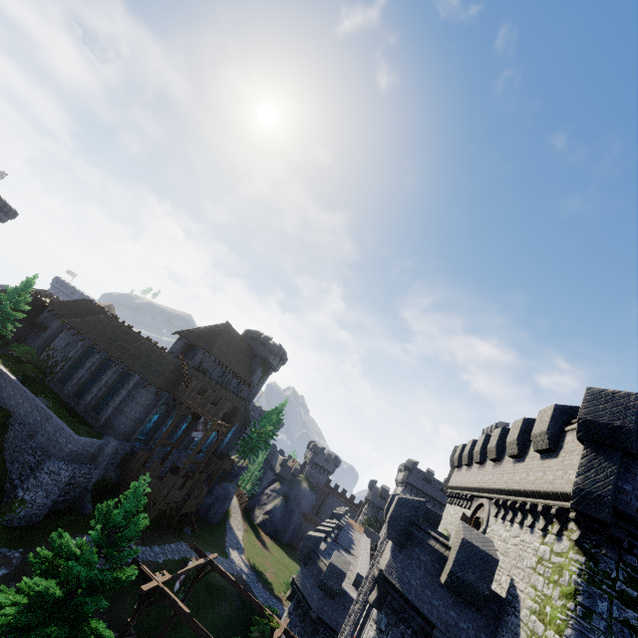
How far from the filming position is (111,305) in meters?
76.2

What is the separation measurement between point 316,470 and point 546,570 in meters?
63.4

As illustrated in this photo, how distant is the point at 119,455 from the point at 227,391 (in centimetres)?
1813

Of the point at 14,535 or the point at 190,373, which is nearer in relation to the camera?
the point at 14,535

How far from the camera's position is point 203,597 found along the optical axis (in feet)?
97.7

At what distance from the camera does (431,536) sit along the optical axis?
13.6 metres

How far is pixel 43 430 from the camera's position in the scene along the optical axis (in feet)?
87.0

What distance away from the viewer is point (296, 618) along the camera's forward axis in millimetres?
22641

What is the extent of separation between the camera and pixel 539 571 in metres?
10.4

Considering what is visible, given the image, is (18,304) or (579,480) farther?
(18,304)

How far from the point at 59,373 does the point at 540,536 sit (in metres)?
42.4

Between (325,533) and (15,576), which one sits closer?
(15,576)

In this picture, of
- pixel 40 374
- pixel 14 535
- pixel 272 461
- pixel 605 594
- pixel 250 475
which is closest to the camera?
pixel 605 594

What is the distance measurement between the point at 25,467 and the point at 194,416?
45.1ft

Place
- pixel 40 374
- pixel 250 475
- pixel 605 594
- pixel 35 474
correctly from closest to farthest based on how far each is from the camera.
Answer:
pixel 605 594 → pixel 35 474 → pixel 40 374 → pixel 250 475

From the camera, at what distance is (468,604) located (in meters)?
11.6

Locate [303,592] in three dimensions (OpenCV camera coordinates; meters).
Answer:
(-1.11, 19.69, 22.95)

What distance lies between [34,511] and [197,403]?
535 inches

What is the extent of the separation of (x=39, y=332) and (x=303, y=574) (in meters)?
42.9

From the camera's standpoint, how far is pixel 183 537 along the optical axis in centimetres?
3475

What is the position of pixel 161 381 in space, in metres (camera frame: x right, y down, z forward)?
(-16.01, 6.35, 32.53)

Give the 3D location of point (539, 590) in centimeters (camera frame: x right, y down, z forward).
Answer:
(691, 850, 998)

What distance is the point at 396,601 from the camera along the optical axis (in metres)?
13.2
